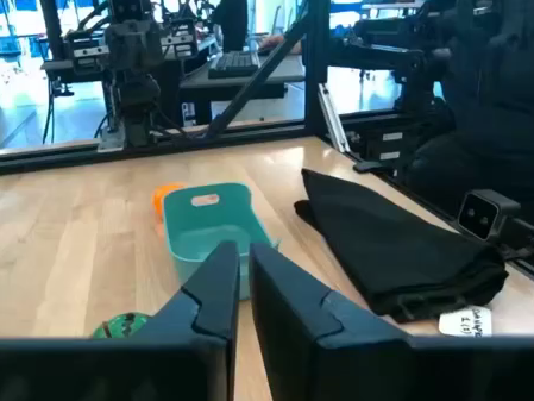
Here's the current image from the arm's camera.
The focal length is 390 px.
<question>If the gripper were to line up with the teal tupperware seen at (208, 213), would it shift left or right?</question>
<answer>Left</answer>
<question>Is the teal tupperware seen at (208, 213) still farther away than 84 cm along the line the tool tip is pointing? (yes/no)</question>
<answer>No</answer>
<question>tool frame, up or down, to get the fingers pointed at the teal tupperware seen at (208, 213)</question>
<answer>Down</answer>
